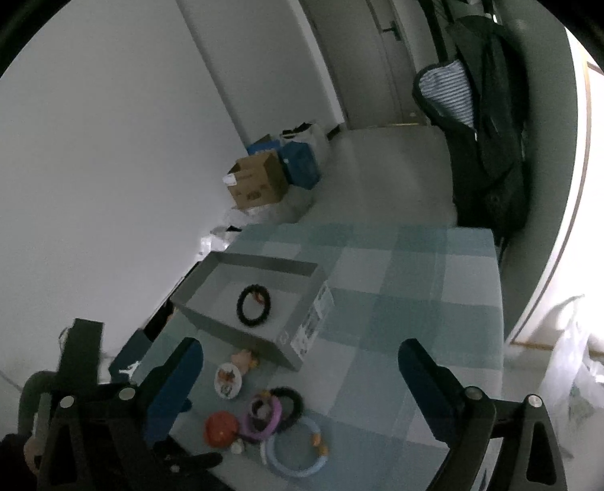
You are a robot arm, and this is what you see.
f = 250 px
How far is pixel (328, 262) from me, looking through this camera? A rough figure will do. Tell me briefly.
Pixel (328, 262) sits about 338 millimeters away.
How far is it from pixel (340, 438) over to pixel (111, 231)? A rough figure will do. Tell me briefly.
Estimated: 1064 millimeters.
Estimate the camera's range to pixel (297, 213). A rough figure will do. Tell me briefly.
The camera is 1267 millimeters from pixel (297, 213).
